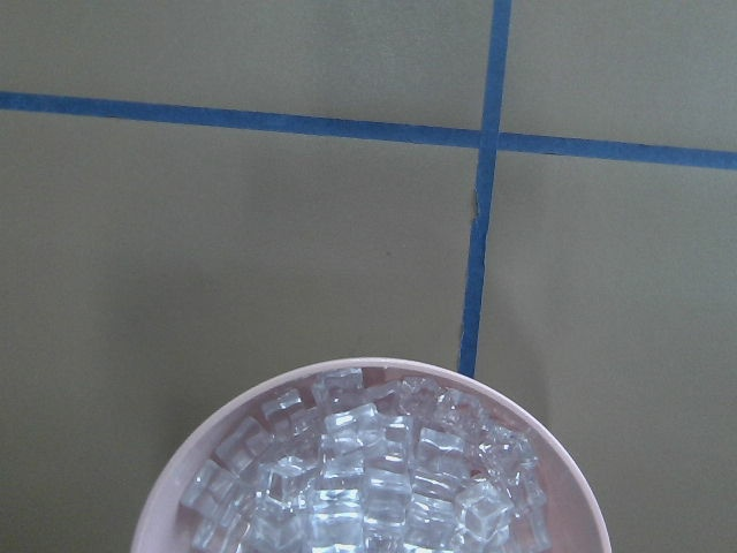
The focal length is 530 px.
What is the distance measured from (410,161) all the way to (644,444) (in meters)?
0.217

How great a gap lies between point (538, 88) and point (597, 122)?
39 mm

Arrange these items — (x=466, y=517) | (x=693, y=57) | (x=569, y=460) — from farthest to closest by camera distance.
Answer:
(x=693, y=57) > (x=466, y=517) > (x=569, y=460)

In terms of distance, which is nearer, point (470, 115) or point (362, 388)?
point (362, 388)

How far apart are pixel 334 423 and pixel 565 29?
0.815 ft

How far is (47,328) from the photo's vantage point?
1.020ft

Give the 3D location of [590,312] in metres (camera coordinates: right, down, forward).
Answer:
(0.128, 0.022, 0.311)

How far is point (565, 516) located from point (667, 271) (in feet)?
0.506

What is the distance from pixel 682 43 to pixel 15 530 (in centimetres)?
48.4

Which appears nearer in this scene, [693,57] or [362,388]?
[362,388]

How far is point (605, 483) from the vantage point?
31.7 centimetres

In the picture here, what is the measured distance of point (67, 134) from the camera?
0.304m

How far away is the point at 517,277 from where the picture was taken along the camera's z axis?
30.9cm

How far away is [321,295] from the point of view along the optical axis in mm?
309

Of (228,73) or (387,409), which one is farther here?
(228,73)

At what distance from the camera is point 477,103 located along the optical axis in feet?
0.992

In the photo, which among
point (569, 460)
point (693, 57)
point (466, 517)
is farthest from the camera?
point (693, 57)

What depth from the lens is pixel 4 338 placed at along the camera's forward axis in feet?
1.021

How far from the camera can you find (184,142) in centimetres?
30.4

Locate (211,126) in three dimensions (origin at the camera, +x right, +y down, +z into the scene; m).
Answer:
(-0.090, -0.085, 0.303)

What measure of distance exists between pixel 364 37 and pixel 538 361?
0.692ft

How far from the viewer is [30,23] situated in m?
0.300

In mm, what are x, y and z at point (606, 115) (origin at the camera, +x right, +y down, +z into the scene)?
(134, -90, 303)
